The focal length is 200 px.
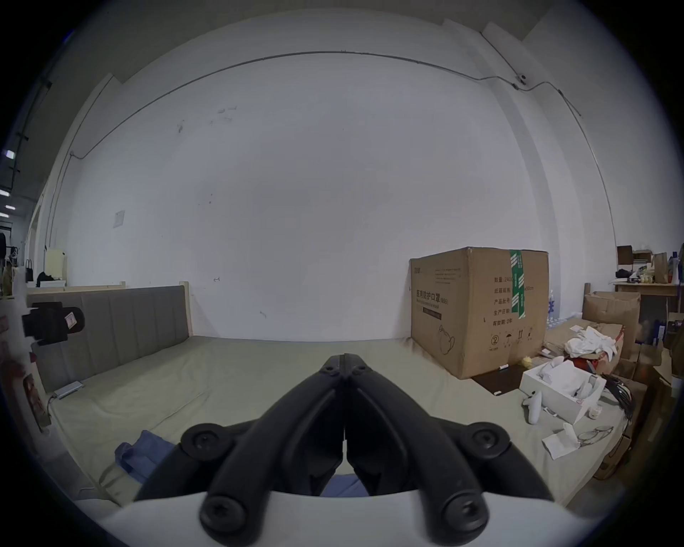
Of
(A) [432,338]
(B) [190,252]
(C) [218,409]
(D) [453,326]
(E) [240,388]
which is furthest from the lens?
(B) [190,252]

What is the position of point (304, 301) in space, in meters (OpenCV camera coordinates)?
(-0.225, 0.166, 1.191)

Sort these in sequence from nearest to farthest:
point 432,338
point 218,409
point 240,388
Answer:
point 218,409 → point 240,388 → point 432,338

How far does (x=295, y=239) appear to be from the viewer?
3.912ft

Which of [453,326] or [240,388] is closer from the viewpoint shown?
[240,388]

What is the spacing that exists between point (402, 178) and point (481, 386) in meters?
1.25

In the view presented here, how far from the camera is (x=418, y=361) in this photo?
31.95 inches

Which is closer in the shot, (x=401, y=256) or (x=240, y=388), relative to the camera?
(x=240, y=388)

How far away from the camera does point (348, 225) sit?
1.20 metres

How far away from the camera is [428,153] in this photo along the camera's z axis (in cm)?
122.2

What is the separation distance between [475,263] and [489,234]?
3.037 feet

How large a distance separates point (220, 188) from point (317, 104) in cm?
97.7

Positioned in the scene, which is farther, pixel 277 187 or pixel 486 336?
pixel 277 187

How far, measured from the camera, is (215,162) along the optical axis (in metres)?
1.18

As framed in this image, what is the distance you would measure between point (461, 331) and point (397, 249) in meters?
0.68

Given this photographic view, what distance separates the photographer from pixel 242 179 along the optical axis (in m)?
1.18

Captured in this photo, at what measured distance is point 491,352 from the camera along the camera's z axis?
0.60m

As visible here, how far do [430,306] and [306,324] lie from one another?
718 millimetres

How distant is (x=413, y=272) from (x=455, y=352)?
0.58m

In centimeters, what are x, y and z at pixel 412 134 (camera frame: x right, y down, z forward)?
(52.9, -104.3, 122.0)

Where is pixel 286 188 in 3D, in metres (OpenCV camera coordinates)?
(-0.352, -0.547, 1.193)

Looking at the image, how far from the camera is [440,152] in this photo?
1.23m

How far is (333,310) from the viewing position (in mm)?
1197
